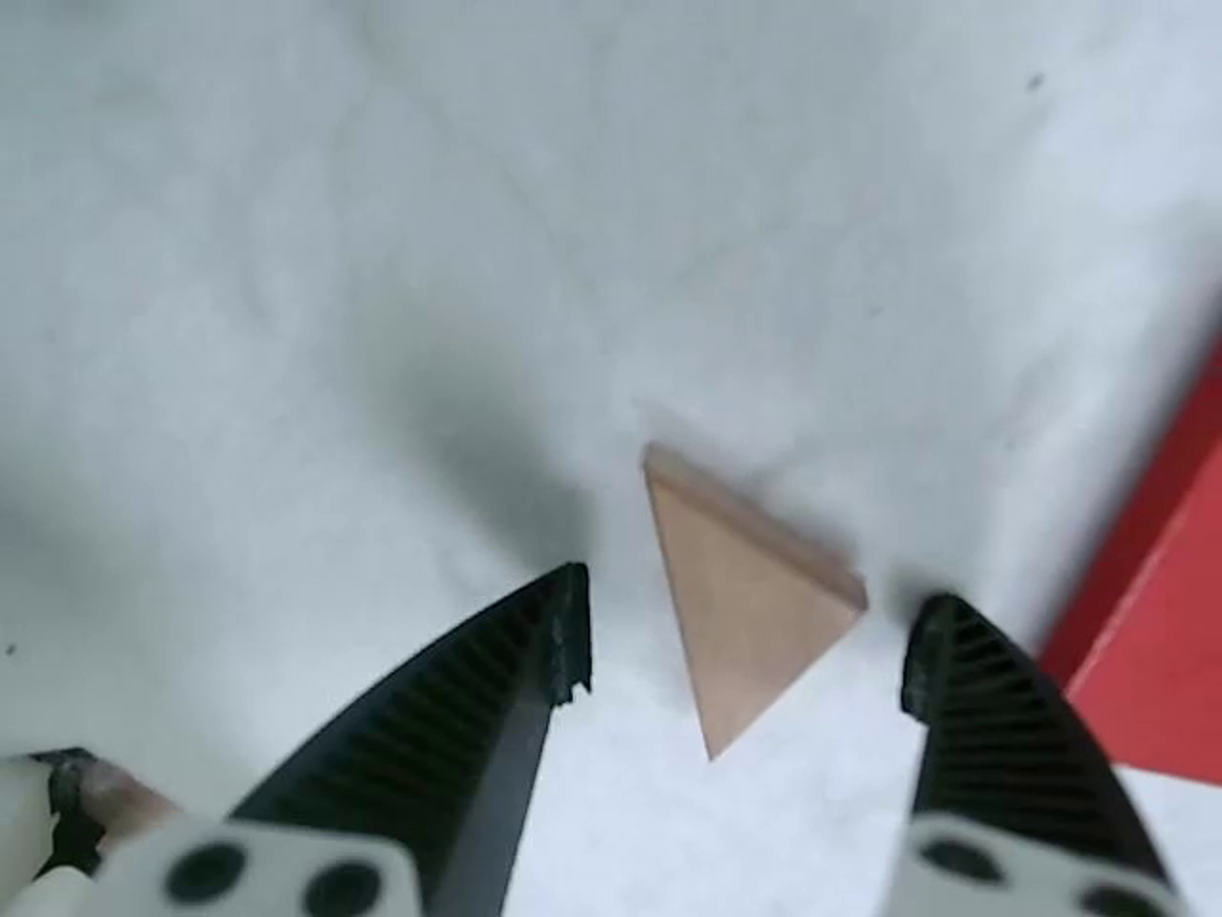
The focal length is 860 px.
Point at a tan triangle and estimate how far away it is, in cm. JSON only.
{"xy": [737, 575], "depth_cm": 12.1}
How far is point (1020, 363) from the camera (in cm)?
10.7
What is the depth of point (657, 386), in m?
0.114
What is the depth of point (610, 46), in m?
0.095
